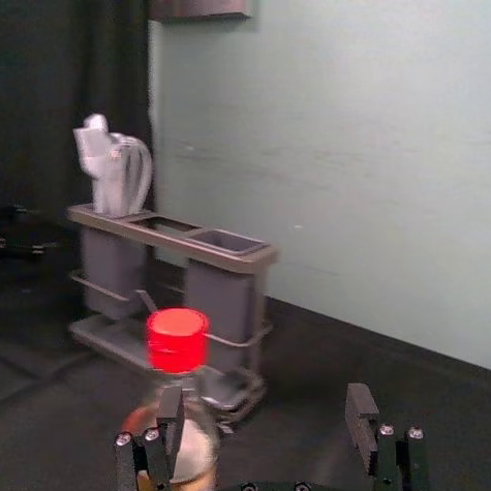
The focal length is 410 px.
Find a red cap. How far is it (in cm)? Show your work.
Position in the image: (177, 331)
Edge pixels: (177, 308), (177, 372)
Apparent size = 372 - 308 = 64 px
Real size: about 3.3 cm
Distance = focal length * real size / apparent size = 410 * 3.3 / 64 = 21.1 cm
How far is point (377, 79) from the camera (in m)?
0.765
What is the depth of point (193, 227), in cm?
42.3
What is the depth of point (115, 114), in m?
1.000
